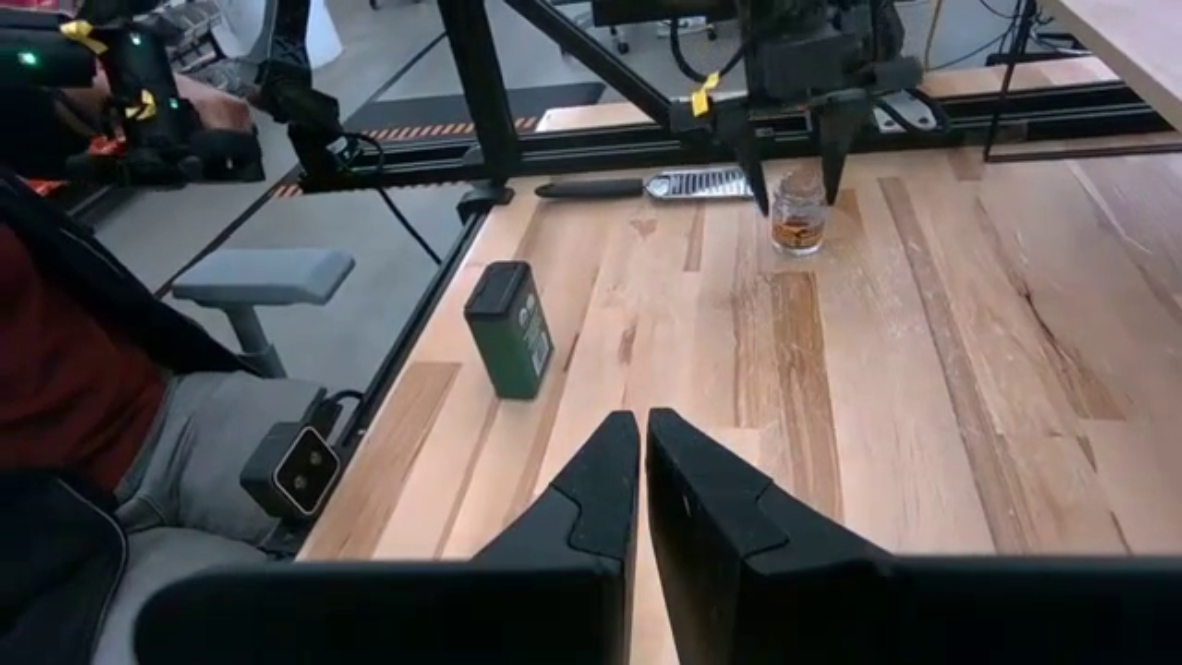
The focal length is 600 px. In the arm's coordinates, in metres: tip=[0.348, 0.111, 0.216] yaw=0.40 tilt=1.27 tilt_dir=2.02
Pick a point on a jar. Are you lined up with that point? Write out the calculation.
Jar: pixel (798, 200)
Spot straight below the gripper: below the image
Gap right in the image ≈ 0.133 m
Gap up in the image ≈ 0.367 m
Image right, in the arm's axes = (cos(yaw), sin(yaw)) = (cos(0.40), sin(0.40)) = (0.921, 0.389)
Image up, in the arm's axes = (-sin(yaw), cos(yaw)) = (-0.389, 0.921)
Move = gap right · image right + gap up · image up = 0.133 · (0.921, 0.389) + 0.367 · (-0.389, 0.921) = (-0.020, 0.390) m
Target = tip + move = (0.348, 0.111) + (-0.020, 0.390) = (0.328, 0.501) m
Length of the move = √((-0.020)² + 0.390²) = 0.391 m
Lined up (within 0.02 m)? 0.391 ≥ 0.02, so no
